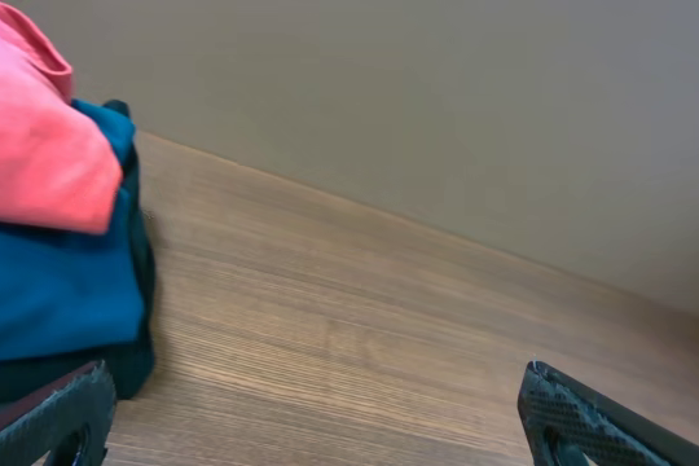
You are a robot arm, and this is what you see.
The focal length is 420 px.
**Question:** gripper to the cloth at 13,163: go left or go right?
**Answer:** Left.

**Question:** How much approach distance remains between the fingertips and the cloth at 13,163 (mm)? Roughly is fine.
**Answer:** 100 millimeters.

**Question:** What up/down adjustment of the end effector, in its own frame, centers it on the cloth at 13,163 (mm)? Roughly is fine.
**Answer:** Up 22 millimeters.

